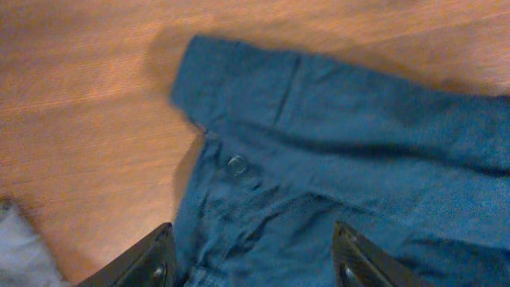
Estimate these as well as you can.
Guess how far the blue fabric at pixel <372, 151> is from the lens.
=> The blue fabric at pixel <372, 151> sits about 24.1 cm away.
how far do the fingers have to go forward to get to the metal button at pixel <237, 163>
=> 15.3 cm along the approach axis.
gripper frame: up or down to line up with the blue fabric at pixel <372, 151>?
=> To aim directly at the blue fabric at pixel <372, 151>, the end effector must shift, in its own frame, down.
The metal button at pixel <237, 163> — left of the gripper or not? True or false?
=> True
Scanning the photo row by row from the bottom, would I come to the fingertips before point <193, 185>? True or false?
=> True.
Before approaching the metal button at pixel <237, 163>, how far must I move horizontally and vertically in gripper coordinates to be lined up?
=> Aligning the claw with the metal button at pixel <237, 163> in the tool frame takes 1.8 cm left and 6.0 cm down.
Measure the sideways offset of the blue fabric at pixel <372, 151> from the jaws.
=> Approximately 10.9 cm right.
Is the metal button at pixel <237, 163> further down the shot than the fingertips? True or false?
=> False.
